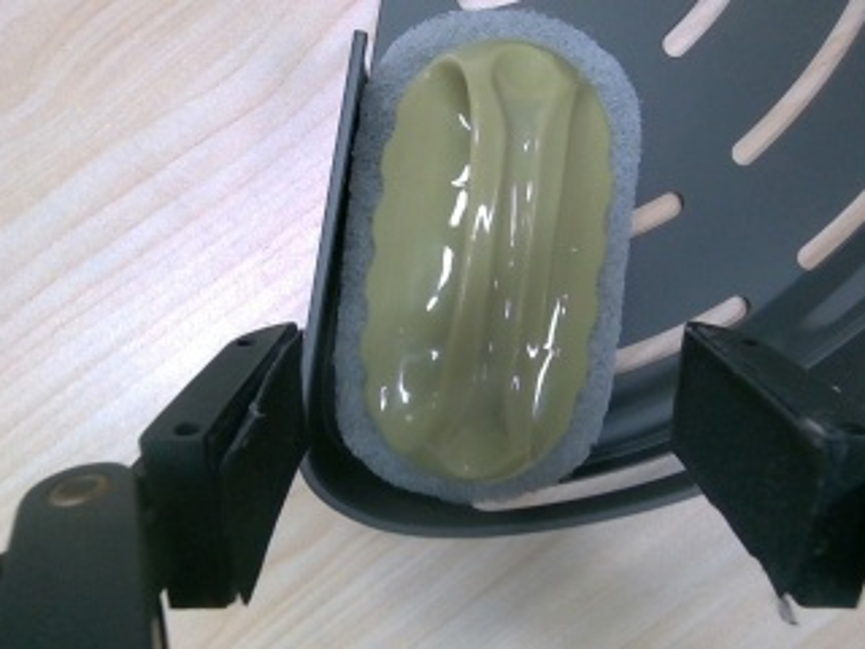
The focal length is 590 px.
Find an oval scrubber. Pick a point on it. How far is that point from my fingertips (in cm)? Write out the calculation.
Where the fingertips would meet: at (482, 363), depth ≈ 11.4 cm
Oval scrubber: at (490, 258), depth ≈ 14.2 cm
Ahead = object depth − fingertip depth = 14.2 − 11.4 = 2.8 cm
Right of the fingertips ≈ 0.4 cm
Down from the fingertips ≈ -2.4 cm
Straight-line distance = √(ahead² + right² + down²) = √(2.8² + 0.4² + (-2.4)²) = 3.7 cm
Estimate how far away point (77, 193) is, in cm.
18.1
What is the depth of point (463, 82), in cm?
14.4
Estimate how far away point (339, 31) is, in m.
0.178
